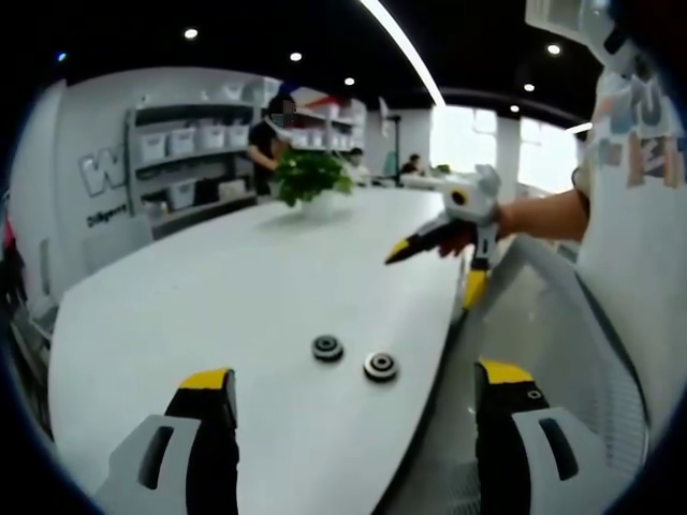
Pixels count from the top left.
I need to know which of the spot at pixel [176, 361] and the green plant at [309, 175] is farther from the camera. The green plant at [309, 175] is further away.
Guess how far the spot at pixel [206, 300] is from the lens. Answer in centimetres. Close to 41.1 centimetres.
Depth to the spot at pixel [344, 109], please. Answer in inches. Depth: 136.0 inches.
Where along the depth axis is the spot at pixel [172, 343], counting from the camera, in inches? It's roughly 11.4 inches from the lens.
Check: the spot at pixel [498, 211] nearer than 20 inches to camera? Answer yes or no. yes
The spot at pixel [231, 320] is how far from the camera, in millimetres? It's 362 millimetres away.
